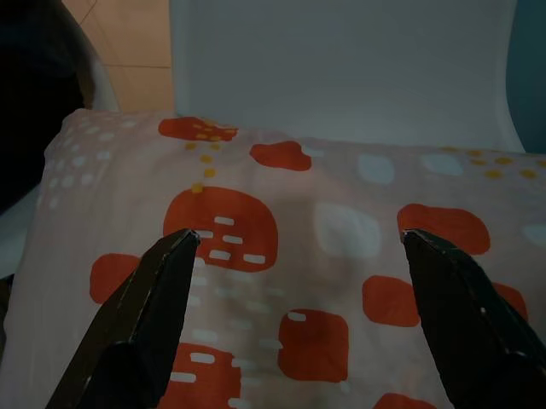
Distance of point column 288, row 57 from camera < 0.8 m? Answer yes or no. Yes.
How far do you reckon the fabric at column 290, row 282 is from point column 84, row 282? 0.151 m.
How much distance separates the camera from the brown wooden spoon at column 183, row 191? Not in the image.
